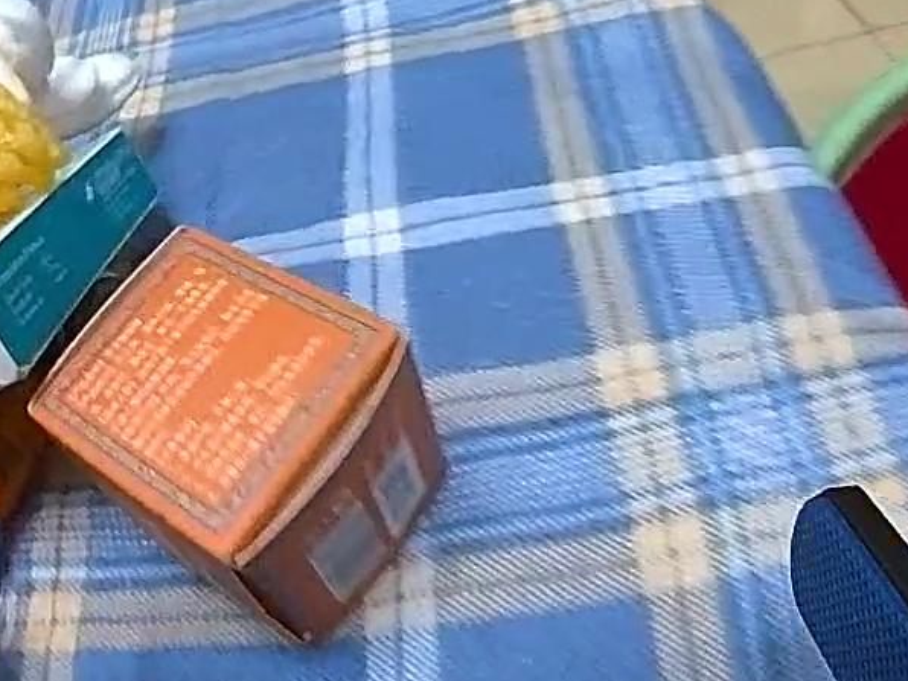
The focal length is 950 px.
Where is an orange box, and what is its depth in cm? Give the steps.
Pixel: (259, 415)
Endpoints: (163, 537), (350, 303)
Size in pixels = sqrt((350 - 163)**2 + (537 - 303)**2) = 300 px
Actual size ~ 4.5 cm
Distance = focal length * actual size / size in pixels = 950 * 4.5 / 300 = 14.2 cm
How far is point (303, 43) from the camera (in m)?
0.267
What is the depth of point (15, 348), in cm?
13.8
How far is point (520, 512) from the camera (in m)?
0.160
